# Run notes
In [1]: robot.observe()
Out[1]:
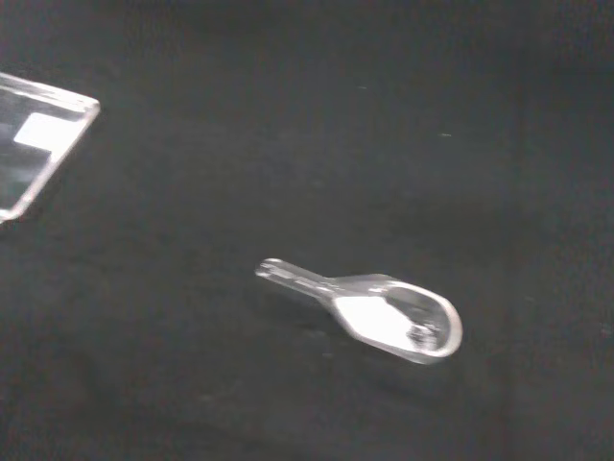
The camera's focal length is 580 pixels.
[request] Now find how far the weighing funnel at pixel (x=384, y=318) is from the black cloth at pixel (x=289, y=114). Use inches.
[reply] 6.2 inches.
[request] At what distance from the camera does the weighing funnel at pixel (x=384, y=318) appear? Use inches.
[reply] 11.9 inches.
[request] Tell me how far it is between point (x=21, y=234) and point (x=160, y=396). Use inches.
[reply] 4.7 inches.
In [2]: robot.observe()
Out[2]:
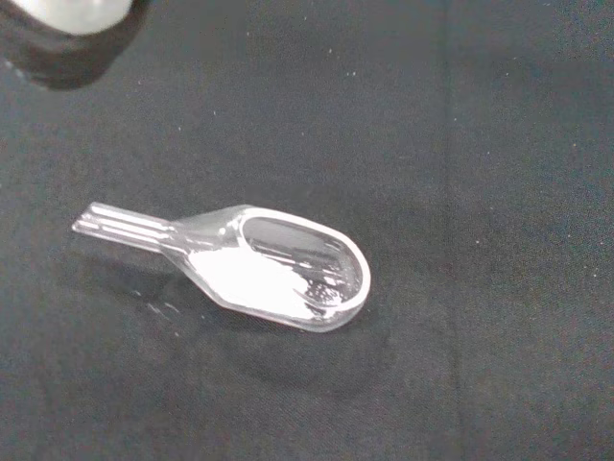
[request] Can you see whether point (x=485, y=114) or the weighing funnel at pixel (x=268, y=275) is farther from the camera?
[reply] Point (x=485, y=114).
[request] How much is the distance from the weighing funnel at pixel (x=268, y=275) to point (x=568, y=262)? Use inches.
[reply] 4.7 inches.
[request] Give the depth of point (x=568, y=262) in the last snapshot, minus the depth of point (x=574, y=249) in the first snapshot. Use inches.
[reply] -4.7 inches.
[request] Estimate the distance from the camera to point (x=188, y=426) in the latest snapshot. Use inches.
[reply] 6.9 inches.
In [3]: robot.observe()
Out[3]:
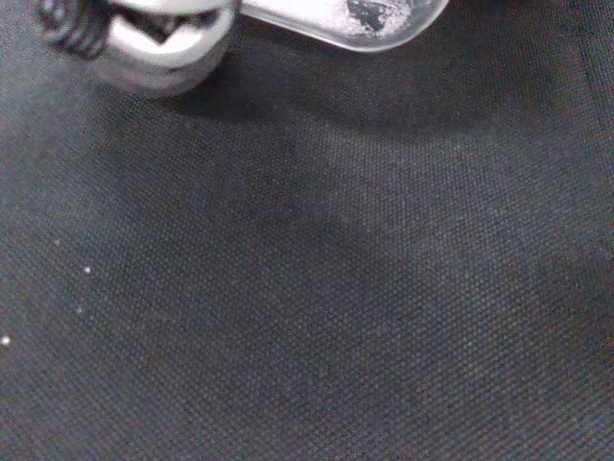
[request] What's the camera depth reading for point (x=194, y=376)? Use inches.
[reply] 3.4 inches.
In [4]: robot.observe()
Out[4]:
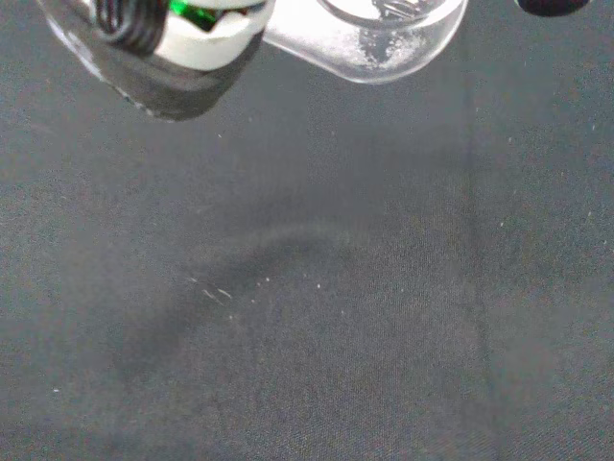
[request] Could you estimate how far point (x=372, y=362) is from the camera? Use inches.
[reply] 8.1 inches.
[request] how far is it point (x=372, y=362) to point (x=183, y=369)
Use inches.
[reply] 2.6 inches.
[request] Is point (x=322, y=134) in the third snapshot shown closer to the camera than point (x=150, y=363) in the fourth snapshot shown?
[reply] Yes.
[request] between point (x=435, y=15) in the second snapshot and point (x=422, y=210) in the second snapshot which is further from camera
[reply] Point (x=435, y=15) in the second snapshot.
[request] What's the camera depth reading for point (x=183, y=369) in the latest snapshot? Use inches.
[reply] 8.1 inches.
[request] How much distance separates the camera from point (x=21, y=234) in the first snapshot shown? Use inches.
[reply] 12.5 inches.
